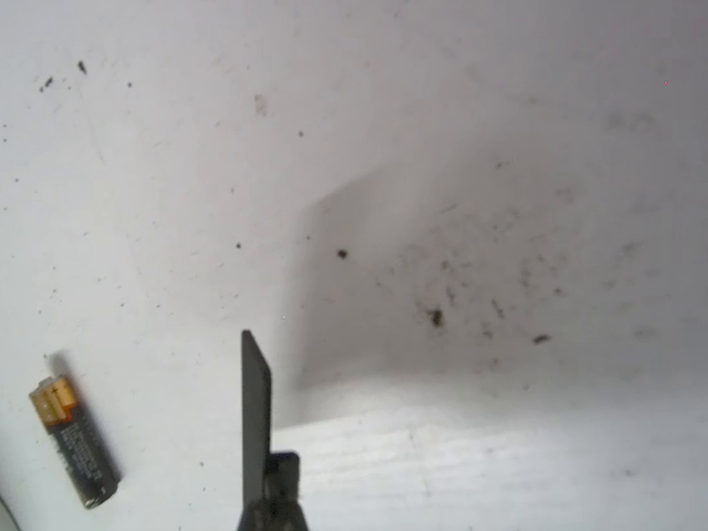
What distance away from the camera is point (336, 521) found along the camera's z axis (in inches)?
5.10

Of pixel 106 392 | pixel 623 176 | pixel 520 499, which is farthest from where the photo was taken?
pixel 106 392

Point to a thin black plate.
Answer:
(254,410)

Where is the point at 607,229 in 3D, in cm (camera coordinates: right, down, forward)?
(4.5, -0.6, 9.3)

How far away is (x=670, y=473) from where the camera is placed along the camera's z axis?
10.1 centimetres

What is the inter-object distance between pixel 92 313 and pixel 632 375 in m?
0.152

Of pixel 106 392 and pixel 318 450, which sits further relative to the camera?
pixel 106 392

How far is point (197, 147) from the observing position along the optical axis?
11.2 cm

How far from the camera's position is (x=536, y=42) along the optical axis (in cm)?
8.9

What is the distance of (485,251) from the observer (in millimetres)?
100

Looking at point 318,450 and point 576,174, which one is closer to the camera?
point 576,174

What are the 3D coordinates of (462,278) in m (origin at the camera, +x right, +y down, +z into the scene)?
(0.022, 0.003, 0.102)

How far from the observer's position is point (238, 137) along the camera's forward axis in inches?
4.25

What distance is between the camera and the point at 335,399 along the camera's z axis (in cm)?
11.9

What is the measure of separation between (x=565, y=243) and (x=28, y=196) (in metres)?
0.162

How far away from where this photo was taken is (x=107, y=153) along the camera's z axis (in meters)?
0.120

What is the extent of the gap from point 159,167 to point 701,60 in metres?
0.115

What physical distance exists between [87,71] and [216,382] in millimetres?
96
